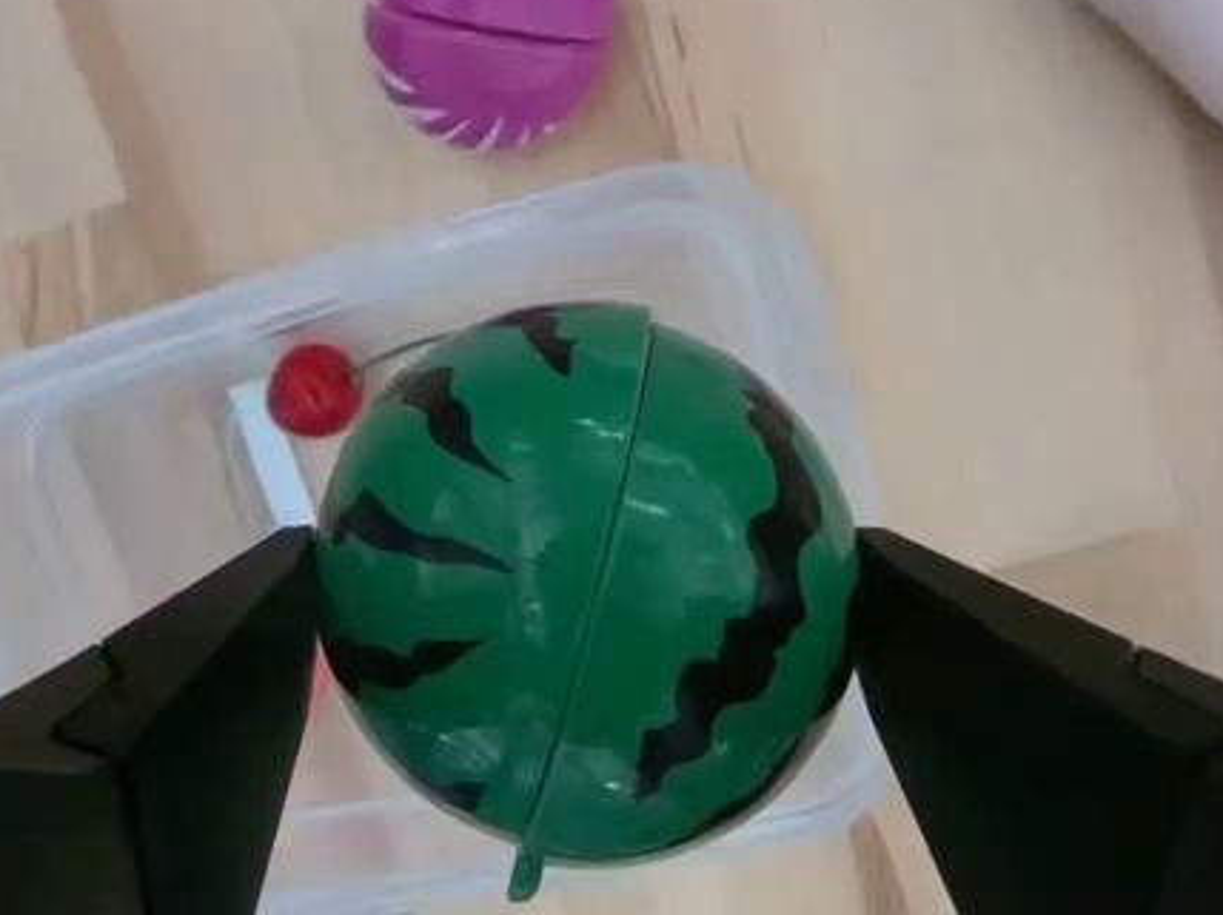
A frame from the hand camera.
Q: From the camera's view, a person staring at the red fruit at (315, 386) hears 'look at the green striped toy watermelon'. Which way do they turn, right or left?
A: right
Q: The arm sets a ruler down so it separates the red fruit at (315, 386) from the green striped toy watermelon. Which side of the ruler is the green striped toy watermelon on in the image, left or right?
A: right
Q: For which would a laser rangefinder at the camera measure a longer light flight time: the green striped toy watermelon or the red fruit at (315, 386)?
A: the red fruit
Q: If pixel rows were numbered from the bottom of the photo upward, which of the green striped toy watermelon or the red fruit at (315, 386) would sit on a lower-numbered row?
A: the green striped toy watermelon
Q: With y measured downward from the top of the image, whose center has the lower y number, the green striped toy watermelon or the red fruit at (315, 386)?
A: the red fruit
